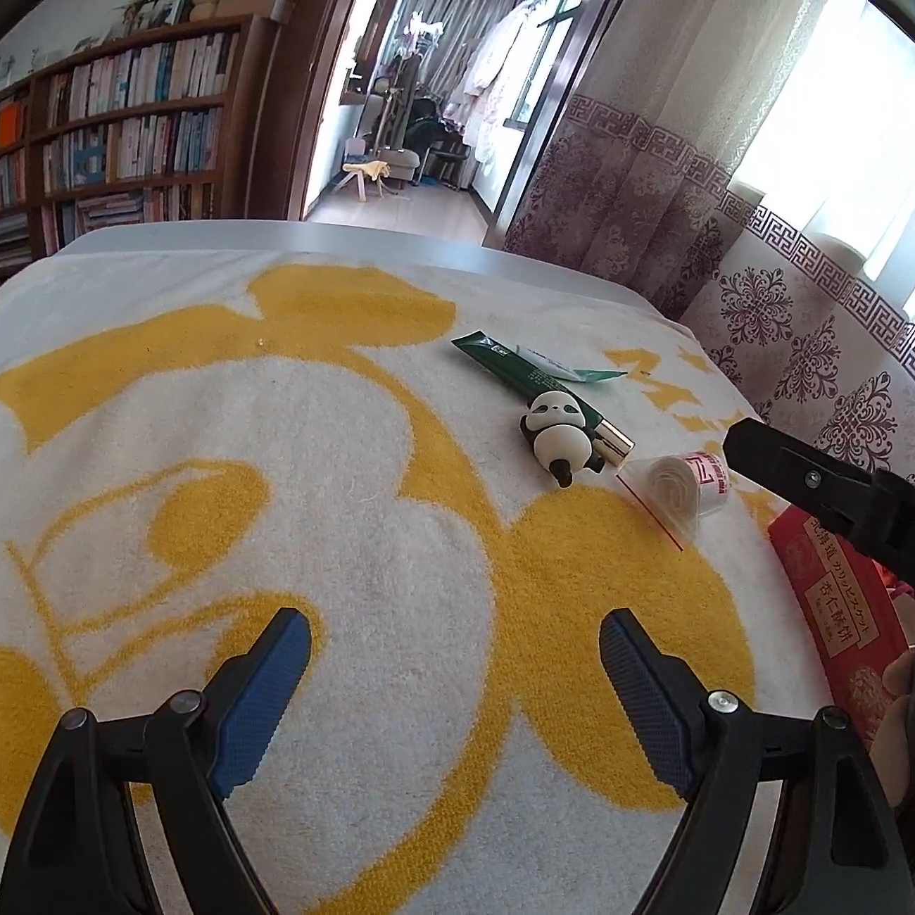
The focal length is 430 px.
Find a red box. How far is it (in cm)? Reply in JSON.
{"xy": [817, 564], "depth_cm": 19.7}
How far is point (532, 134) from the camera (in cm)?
104.8
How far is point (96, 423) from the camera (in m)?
0.154
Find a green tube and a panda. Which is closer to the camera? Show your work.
Green tube: at (504, 363), depth ≈ 25.3 cm
Panda: at (551, 427), depth ≈ 20.9 cm
Compare the depths: 20.9 < 25.3
Closer: panda
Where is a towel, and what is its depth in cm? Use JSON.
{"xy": [152, 452], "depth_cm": 15.5}
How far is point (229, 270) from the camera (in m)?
0.279
